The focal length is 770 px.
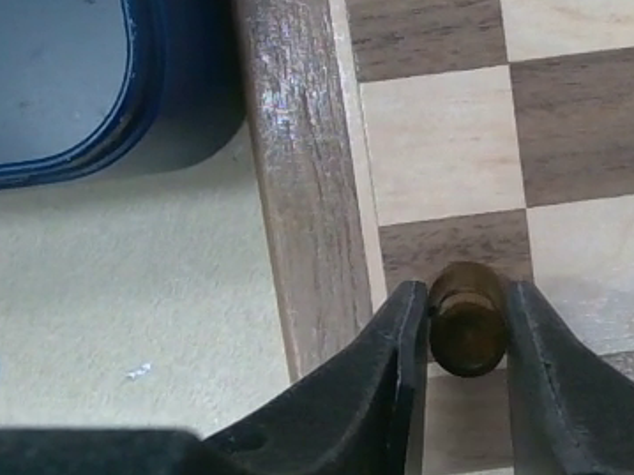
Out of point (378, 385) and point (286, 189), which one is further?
point (286, 189)

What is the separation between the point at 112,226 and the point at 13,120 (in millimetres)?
33

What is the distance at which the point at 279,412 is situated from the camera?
87mm

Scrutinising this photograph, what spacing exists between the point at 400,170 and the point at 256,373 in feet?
0.22

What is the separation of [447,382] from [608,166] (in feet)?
0.18

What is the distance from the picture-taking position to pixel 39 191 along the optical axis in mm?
199

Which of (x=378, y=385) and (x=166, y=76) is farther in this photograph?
(x=166, y=76)

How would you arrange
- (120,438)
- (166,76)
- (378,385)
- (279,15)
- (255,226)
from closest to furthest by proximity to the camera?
(120,438) → (378,385) → (166,76) → (279,15) → (255,226)

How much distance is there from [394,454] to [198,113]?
0.271 feet

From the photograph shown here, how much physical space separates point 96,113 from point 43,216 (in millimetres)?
29

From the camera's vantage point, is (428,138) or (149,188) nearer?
(428,138)

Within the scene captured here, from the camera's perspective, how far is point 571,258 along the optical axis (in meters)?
0.15

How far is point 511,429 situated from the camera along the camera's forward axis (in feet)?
0.53

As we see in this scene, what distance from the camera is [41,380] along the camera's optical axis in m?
0.20

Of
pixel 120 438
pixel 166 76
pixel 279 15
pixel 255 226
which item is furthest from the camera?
pixel 255 226

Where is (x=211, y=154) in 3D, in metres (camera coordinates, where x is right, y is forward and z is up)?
(-0.023, 0.186, 0.019)

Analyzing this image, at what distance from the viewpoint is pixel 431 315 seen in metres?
0.14

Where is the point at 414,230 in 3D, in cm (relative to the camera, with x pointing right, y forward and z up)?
(2.0, 15.8, 0.1)

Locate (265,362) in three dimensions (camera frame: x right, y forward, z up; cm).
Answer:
(-1.1, 19.4, -3.0)

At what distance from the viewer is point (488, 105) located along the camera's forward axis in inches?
5.97

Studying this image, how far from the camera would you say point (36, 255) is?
7.91 inches

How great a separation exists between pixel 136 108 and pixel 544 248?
0.267ft

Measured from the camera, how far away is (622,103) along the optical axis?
14.6cm
